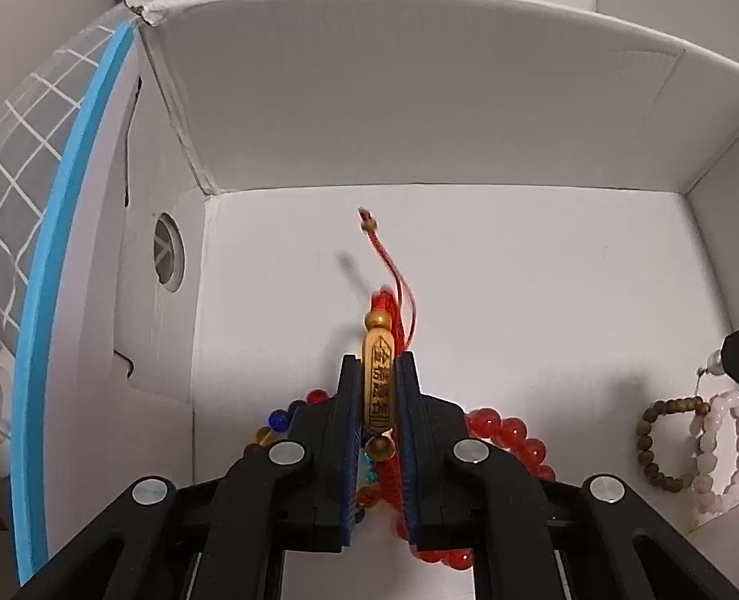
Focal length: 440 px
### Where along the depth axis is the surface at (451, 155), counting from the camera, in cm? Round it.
About 21 centimetres from the camera.

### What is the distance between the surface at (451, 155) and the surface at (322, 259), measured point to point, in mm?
Straight line: 85 millimetres.

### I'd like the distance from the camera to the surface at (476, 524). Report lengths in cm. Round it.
Roughly 7 centimetres.

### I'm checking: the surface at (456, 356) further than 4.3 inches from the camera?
yes

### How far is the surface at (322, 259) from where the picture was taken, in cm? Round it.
Somewhere near 22 centimetres.

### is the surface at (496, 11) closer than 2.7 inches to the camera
no

